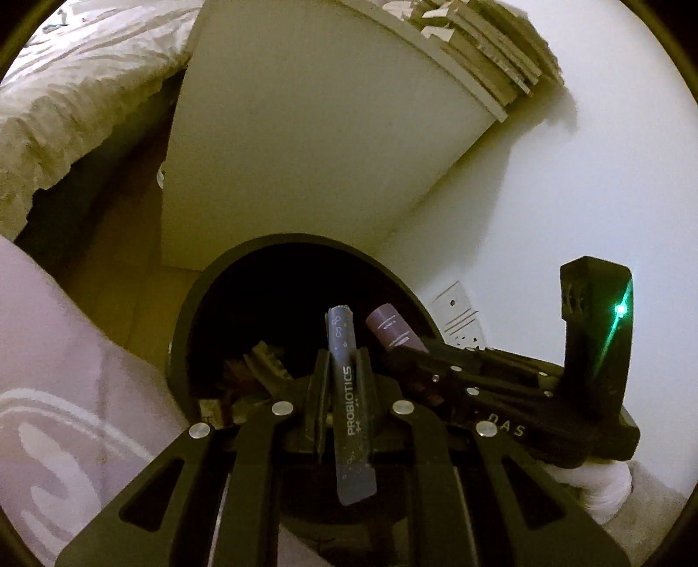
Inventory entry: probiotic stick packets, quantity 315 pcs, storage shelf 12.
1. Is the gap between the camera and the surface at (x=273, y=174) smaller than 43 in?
Yes.
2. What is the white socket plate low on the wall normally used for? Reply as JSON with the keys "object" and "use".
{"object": "wall socket", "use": "plugging in electrical devices"}
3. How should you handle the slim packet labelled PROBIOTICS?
Hold it with a light, steady grip so that it doesn't crush or tear.
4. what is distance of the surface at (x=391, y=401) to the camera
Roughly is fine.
3 in.
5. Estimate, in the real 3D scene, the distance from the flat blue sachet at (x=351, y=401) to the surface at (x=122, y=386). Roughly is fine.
4 in.
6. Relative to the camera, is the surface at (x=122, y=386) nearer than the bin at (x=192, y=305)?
Yes.
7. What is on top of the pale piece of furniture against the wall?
A stack of flat, brownish pieces
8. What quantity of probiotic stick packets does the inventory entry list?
315 pcs
